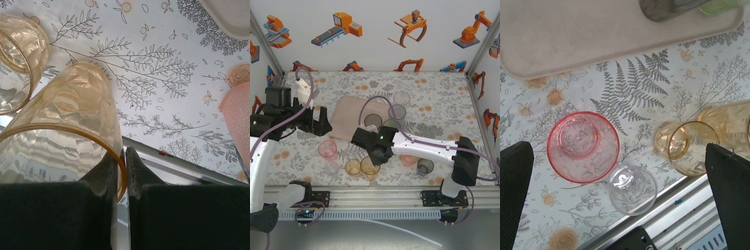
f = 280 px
fingers to the pale pink tray located at [582, 5] how far
Give it in cm. The pale pink tray located at [582, 5] is 31.0 centimetres away.
